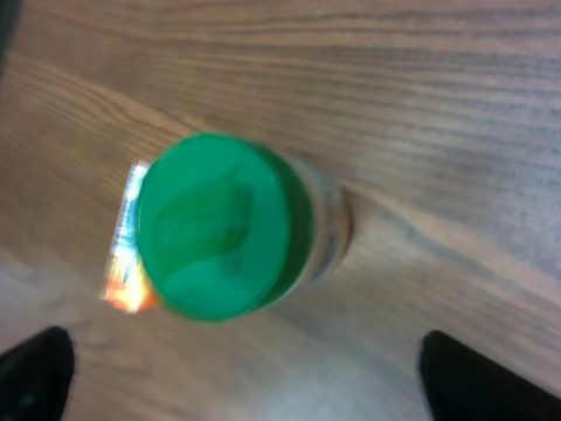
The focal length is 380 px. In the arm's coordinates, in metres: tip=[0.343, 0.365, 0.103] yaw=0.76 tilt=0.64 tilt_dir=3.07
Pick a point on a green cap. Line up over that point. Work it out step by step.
Green cap: pixel (224, 205)
Going straight down, the gripper lands at: (344, 286)
Error right in the image ≈ -0.020 m
Error up in the image ≈ 0.037 m
Image right, in the arm's axes = (cos(yaw), sin(yaw)) = (cos(0.76), sin(0.76)) = (0.725, 0.689)
Image up, in the arm's axes = (-sin(yaw), cos(yaw)) = (-0.689, 0.725)
Move = error right · image right + error up · image up = -0.020 · (0.725, 0.689) + 0.037 · (-0.689, 0.725) = (-0.040, 0.013) m
New position = tip + move = (0.343, 0.365) + (-0.040, 0.013) = (0.303, 0.378) m
Distance to move = √((-0.040)² + 0.013²) = 0.042 m
Lined up already (within 0.02 m)? 0.042 ≥ 0.02, so no
